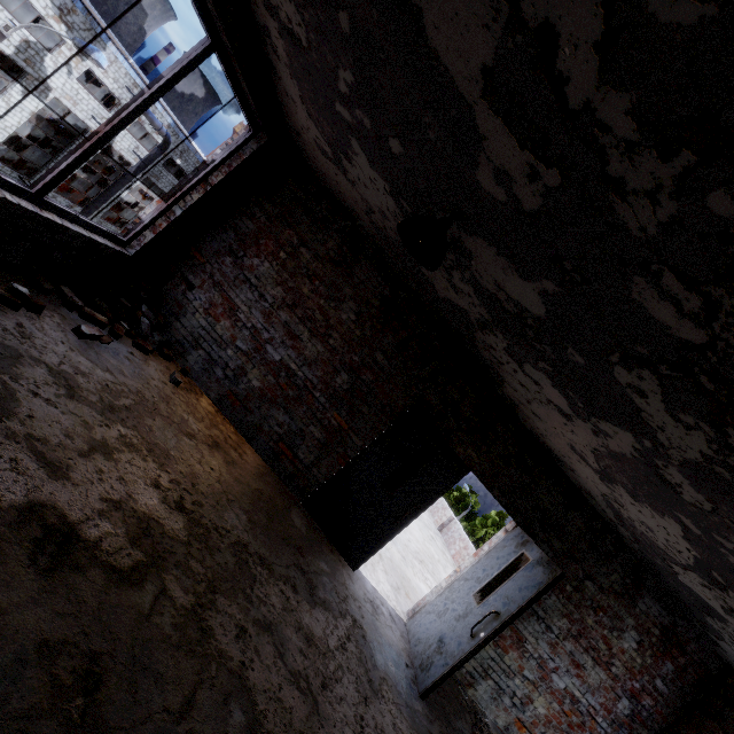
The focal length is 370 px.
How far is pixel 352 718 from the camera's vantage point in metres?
3.05

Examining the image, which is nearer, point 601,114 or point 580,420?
point 601,114

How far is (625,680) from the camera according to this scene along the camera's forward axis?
5465mm

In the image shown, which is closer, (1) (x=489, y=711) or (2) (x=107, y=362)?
(2) (x=107, y=362)

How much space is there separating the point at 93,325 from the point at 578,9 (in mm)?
4761

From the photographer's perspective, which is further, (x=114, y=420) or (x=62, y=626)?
(x=114, y=420)

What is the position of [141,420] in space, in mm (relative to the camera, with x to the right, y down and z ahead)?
(-2189, 518, 3564)

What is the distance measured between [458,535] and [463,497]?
40123 millimetres

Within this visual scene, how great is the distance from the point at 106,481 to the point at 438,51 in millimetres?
3366

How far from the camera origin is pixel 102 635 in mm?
1941

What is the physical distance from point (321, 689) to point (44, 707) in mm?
2109

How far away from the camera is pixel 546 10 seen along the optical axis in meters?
1.22

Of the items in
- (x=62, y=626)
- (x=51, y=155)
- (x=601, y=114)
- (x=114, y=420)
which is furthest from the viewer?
(x=51, y=155)

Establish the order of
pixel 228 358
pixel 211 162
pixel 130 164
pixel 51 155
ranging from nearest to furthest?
pixel 211 162, pixel 228 358, pixel 51 155, pixel 130 164

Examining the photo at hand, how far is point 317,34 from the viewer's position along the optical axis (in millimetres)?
2492

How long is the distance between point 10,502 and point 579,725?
7.69 metres

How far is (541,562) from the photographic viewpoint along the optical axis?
178 inches

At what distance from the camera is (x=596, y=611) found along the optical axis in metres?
5.43

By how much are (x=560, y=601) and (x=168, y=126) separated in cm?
3517

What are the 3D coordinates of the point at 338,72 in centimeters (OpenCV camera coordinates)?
(-20, -209, 261)

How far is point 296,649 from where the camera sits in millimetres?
3080

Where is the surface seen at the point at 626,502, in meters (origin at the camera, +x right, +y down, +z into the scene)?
(2.88, 1.51, 4.07)

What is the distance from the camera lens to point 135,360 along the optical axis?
14.1 ft
